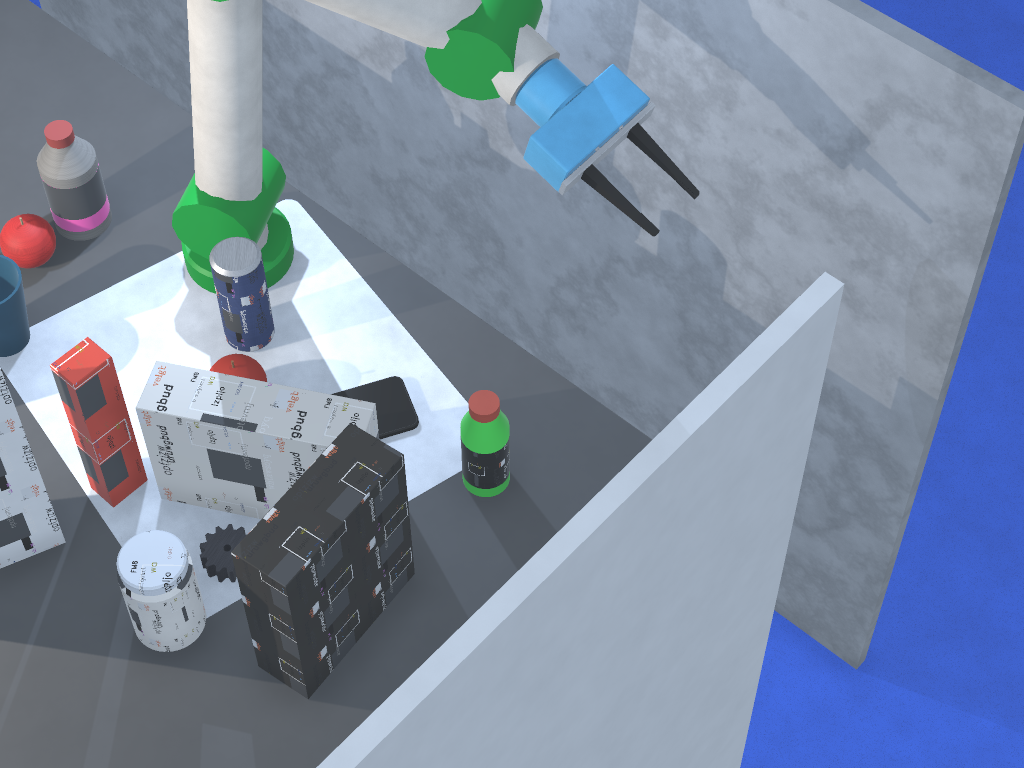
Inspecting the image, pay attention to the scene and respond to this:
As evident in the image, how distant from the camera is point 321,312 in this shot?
2.05 metres

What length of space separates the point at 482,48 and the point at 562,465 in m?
0.43

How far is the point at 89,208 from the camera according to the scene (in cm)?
208.2

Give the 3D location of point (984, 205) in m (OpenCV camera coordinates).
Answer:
(0.456, -0.172, 1.829)

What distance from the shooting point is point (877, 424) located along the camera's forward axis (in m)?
2.18

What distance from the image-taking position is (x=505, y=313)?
263.8cm

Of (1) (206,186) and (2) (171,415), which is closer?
(2) (171,415)

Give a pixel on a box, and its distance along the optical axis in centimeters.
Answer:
[326,559], 165.7 centimeters

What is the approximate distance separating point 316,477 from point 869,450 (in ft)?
2.66

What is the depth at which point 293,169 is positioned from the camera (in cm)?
281.3

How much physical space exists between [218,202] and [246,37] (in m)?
0.23

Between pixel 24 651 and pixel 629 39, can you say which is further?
pixel 629 39

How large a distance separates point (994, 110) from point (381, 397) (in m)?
0.68

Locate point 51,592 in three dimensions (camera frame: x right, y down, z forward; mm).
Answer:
(-450, 204, 1851)

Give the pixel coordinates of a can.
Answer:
[242, 293]

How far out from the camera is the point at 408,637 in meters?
1.82

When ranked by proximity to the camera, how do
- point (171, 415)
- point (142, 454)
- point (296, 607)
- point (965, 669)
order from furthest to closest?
point (965, 669), point (142, 454), point (171, 415), point (296, 607)

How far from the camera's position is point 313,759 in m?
1.75

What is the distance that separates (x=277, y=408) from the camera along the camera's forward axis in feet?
5.85
